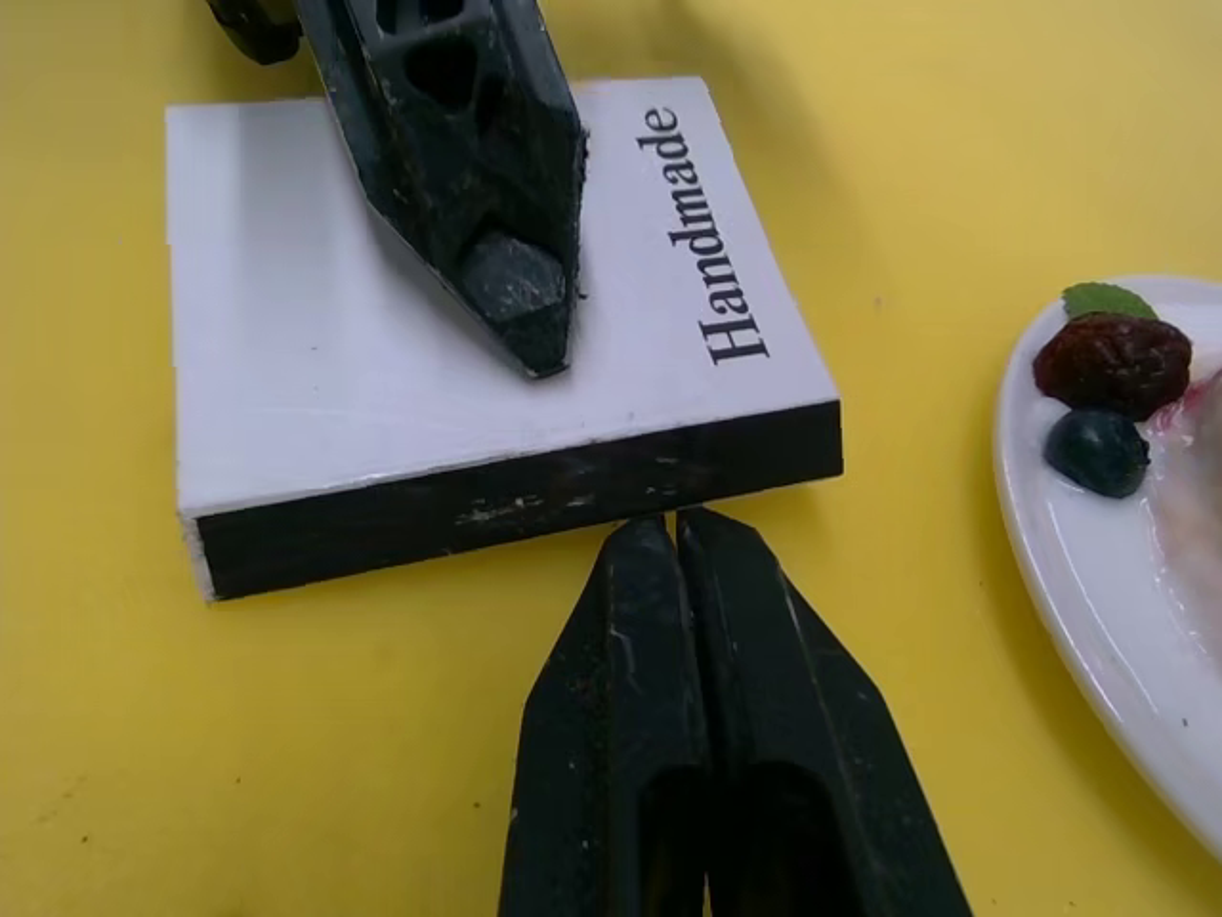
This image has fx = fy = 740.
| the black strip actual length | 0.08 m |
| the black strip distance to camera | 0.09 m |
